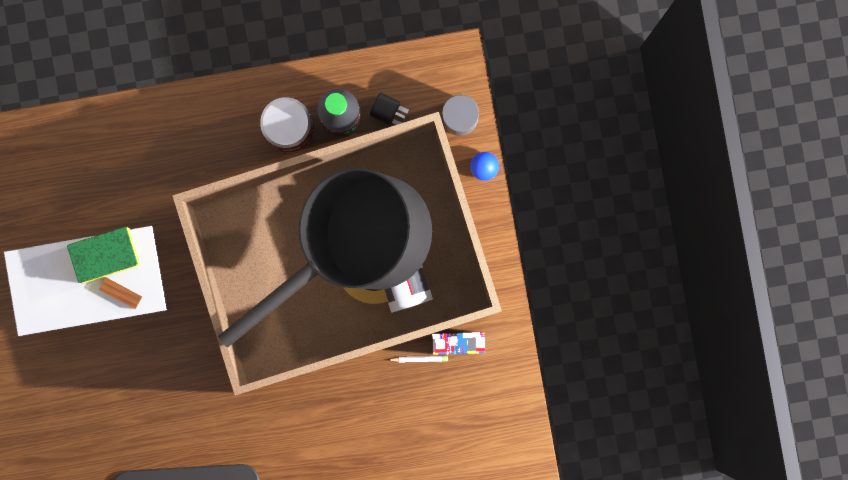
How far does the camera sit from the can located at (287, 125)? Report lengths in cm.
=> About 367 centimeters.
Tell me the distance from the viewpoint to the bottle located at (339, 113). Report lengths in cm.
=> About 355 centimeters.
Can you tell how far point (221, 68) is from the camera? Report lengths in cm.
=> About 463 centimeters.
I want to know how far the sponge located at (103, 255) is from the camera. Report lengths in cm.
=> About 358 centimeters.
Roughly how far is the can located at (287, 125) from the sponge located at (103, 255) in the actual scene? Report lengths in cm.
=> About 33 centimeters.
distance from camera to the pencil located at (420, 359)? Report lengths in cm.
=> About 376 centimeters.
If I'm looking through this camera, how far away is point (622, 29)? Report lengths in cm.
=> About 463 centimeters.
Does point (315, 160) or point (682, 382) sit farther from the camera?
=> Point (682, 382).
